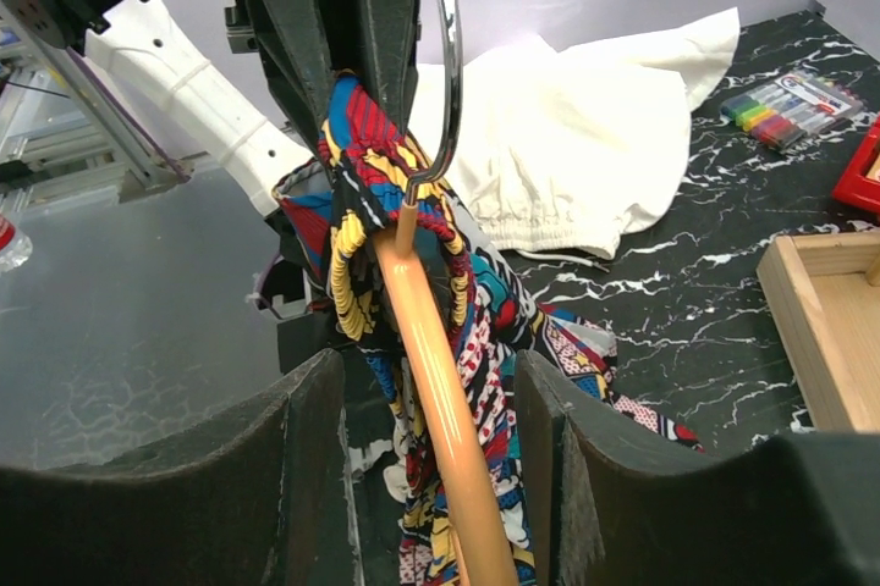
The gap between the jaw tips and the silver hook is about 5.1 cm.
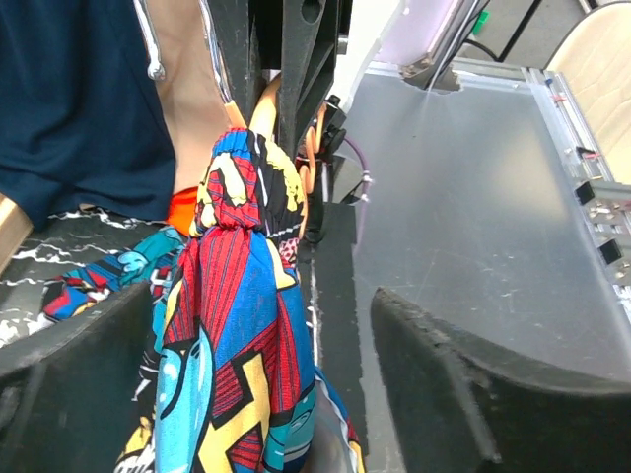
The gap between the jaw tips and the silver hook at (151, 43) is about 35.9 cm.
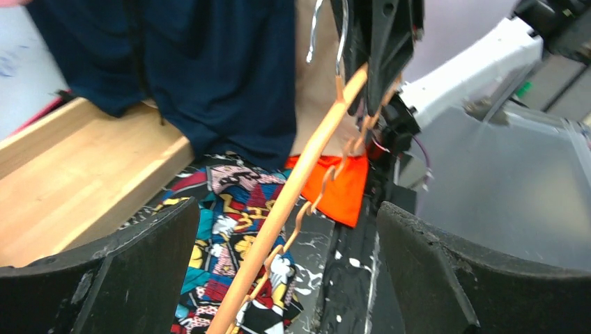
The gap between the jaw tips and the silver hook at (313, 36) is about 39.0 cm.
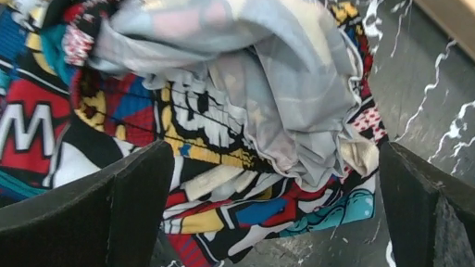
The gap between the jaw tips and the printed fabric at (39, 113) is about 20.0 cm.
